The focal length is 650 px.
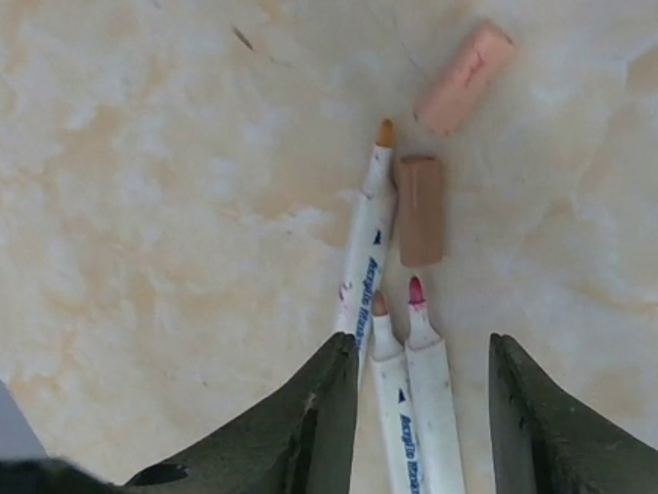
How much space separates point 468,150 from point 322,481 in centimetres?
11.2

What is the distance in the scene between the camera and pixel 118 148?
9.69 inches

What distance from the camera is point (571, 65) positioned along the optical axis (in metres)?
0.158

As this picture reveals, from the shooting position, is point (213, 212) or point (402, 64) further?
point (213, 212)

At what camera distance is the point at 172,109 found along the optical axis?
22.8 cm

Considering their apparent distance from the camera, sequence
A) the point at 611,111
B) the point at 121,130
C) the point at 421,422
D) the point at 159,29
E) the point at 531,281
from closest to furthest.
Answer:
the point at 611,111 < the point at 531,281 < the point at 421,422 < the point at 159,29 < the point at 121,130

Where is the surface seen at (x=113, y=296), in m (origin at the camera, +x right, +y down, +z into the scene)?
(-0.083, 0.020, 0.270)

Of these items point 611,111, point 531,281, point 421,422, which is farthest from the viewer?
point 421,422

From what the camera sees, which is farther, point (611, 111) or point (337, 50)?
point (337, 50)

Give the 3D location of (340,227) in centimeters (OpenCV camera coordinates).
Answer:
(0.4, -0.6, 20.7)

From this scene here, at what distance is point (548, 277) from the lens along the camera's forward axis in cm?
17.6

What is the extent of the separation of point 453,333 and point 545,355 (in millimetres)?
29

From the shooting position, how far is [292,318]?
0.227 meters

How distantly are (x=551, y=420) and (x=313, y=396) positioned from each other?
0.121 ft

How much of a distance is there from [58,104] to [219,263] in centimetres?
8.5

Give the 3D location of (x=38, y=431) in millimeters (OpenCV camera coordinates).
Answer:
(-135, 87, 325)

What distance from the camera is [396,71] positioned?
0.183m

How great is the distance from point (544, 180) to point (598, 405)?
6.8 centimetres

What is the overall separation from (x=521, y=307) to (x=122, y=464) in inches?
7.97

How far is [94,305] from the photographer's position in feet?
0.911

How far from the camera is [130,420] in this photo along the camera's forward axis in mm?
288

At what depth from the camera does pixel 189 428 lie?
0.886ft

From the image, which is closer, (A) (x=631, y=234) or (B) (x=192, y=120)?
(A) (x=631, y=234)
